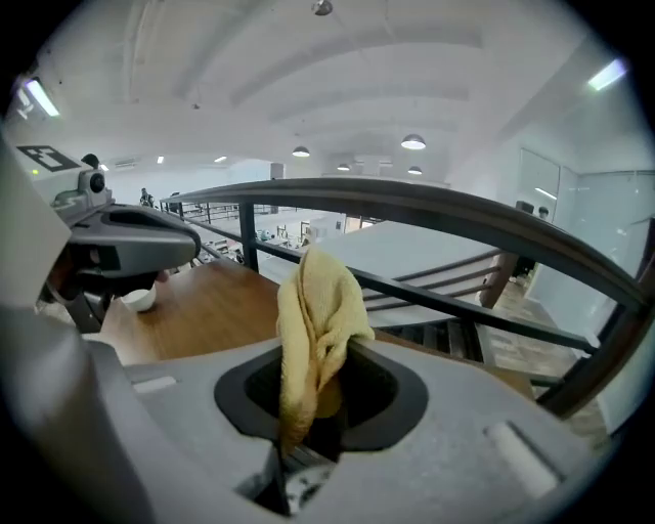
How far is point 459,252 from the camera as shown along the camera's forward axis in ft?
4.394

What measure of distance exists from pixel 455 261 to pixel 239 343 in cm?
192.3

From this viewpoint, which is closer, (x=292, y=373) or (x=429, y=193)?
(x=292, y=373)

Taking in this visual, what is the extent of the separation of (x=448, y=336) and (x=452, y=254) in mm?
856

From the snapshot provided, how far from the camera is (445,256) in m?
1.429

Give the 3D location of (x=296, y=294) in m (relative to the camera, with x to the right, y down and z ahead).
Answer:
(-0.018, 0.022, 0.095)

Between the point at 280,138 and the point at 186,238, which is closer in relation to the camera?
the point at 186,238

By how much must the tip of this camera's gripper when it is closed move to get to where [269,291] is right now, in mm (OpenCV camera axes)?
(-145, 33, 295)

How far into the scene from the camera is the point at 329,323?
8.3cm

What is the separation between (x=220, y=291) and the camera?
374 millimetres

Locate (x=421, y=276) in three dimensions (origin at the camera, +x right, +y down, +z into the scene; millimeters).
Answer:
(1099, 202, 1610)

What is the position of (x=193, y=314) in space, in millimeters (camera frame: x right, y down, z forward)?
(-303, 128, 282)

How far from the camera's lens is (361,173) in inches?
220.22

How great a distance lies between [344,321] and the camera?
7.9 centimetres

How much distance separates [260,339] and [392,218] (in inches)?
13.60

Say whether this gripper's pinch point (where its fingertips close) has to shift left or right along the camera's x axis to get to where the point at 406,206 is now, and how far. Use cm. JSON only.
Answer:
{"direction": "right", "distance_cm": 15.7}

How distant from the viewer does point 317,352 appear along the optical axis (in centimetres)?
7.8

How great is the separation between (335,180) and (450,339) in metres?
1.778

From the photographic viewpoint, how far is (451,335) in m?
1.228

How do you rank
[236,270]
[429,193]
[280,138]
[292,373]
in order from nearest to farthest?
1. [292,373]
2. [429,193]
3. [236,270]
4. [280,138]

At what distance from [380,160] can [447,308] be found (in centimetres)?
629.4

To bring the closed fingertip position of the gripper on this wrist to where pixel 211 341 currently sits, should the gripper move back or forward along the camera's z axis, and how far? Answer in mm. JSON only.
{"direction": "forward", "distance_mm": 126}

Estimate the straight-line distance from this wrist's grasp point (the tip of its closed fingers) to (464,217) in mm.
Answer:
297

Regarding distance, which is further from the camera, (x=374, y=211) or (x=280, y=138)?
(x=280, y=138)

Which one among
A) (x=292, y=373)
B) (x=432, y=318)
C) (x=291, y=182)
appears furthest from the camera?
(x=432, y=318)

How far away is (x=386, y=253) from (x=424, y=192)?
5.439 ft

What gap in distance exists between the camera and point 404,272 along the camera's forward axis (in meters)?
1.719
